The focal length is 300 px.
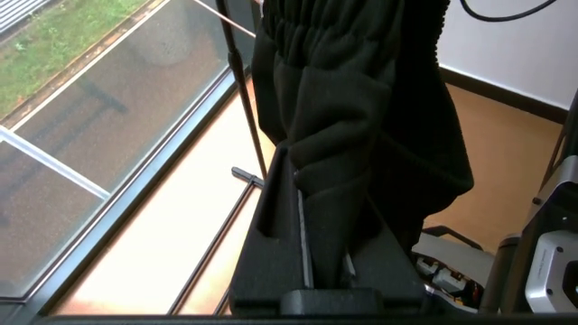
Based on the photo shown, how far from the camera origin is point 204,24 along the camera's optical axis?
147.7 centimetres

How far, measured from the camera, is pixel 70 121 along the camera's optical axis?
112.2cm

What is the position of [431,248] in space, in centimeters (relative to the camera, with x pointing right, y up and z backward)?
(50.3, -29.7, -100.7)

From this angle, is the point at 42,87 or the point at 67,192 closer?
the point at 42,87

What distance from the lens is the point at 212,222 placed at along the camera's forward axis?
4.313 ft

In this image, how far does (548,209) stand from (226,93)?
146.7cm

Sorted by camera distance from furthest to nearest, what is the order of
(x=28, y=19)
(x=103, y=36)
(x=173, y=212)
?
(x=173, y=212) > (x=103, y=36) > (x=28, y=19)

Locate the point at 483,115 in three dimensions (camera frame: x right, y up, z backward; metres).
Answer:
(1.082, 0.263, -1.588)

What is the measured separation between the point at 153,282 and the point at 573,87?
82.25 inches

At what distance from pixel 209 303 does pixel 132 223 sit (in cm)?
50.3

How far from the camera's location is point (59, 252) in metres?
1.239

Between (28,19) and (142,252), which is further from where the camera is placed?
(142,252)

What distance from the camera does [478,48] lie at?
1.461m

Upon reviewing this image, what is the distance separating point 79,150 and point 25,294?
619 millimetres

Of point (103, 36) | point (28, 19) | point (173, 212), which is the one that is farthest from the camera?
point (173, 212)

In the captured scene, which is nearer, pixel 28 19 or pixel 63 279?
pixel 28 19

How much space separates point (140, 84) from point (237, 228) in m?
0.802

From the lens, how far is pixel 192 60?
1.527 metres

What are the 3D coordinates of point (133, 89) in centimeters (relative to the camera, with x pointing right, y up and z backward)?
(-69.3, 33.3, -132.7)

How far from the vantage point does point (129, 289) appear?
118.7cm

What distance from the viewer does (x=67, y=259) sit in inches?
49.01

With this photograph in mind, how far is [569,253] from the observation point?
1.294 feet

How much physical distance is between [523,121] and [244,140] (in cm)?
150.5
